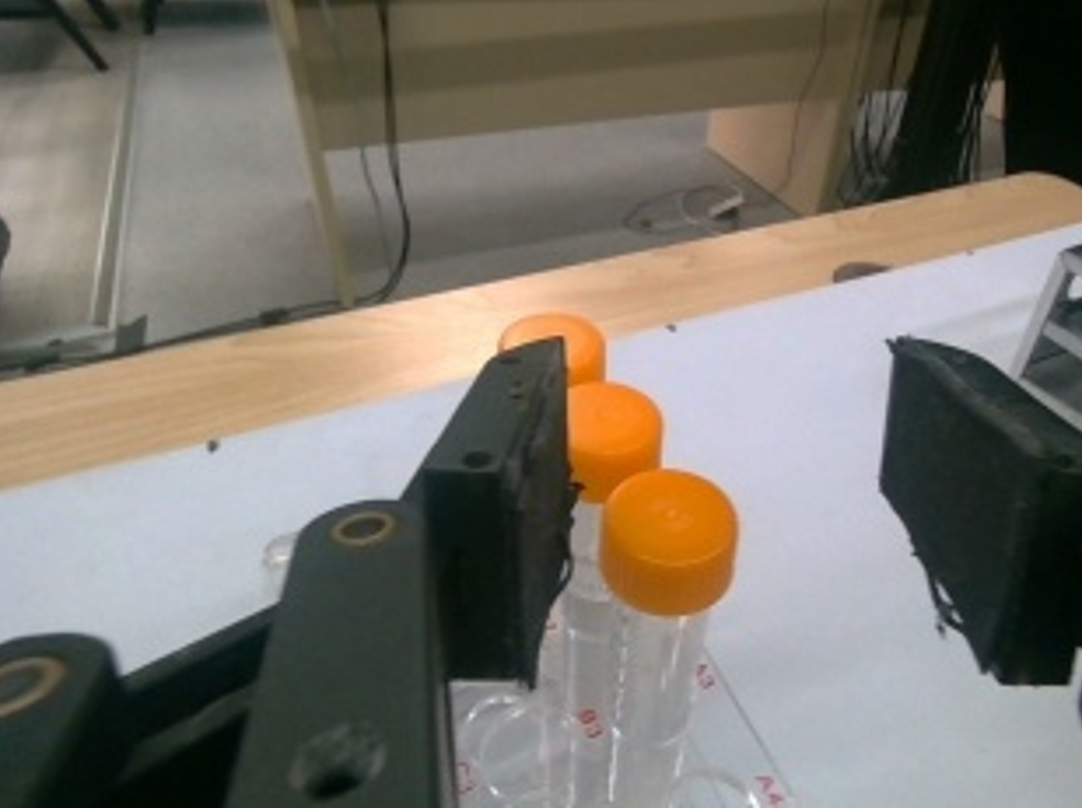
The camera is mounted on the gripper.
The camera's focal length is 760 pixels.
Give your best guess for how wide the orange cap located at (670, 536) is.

~0.019 m

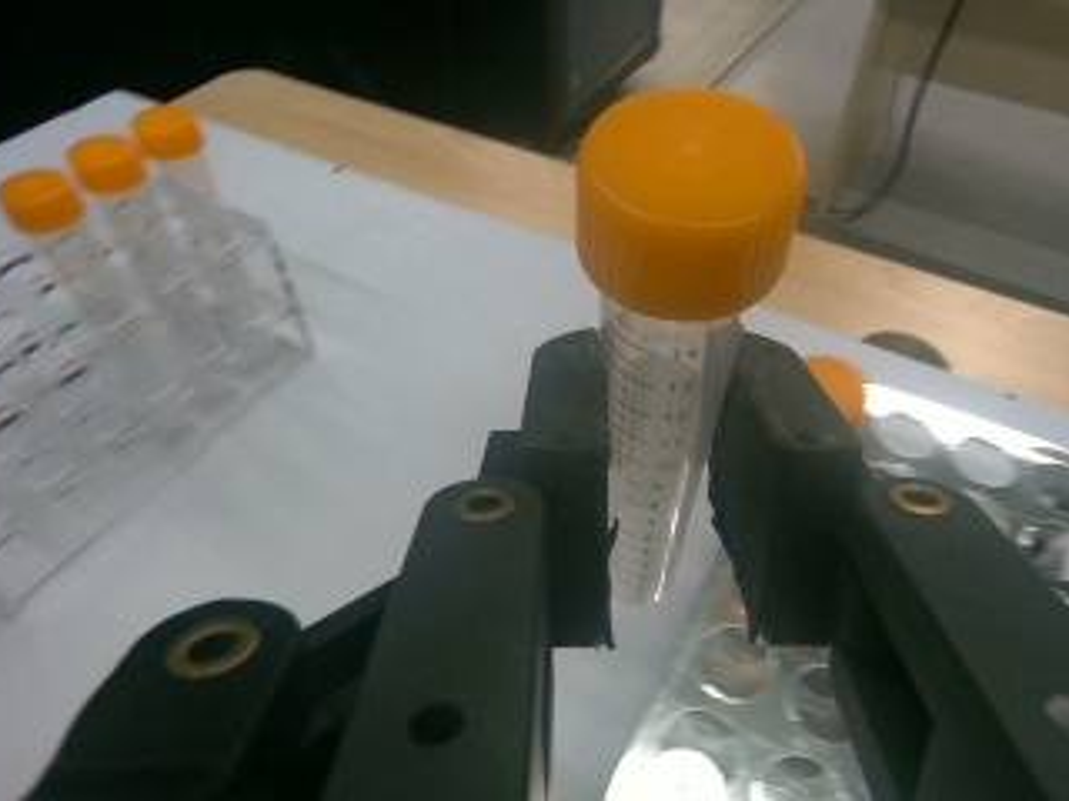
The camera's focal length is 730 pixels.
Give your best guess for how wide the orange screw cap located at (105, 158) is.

~0.018 m

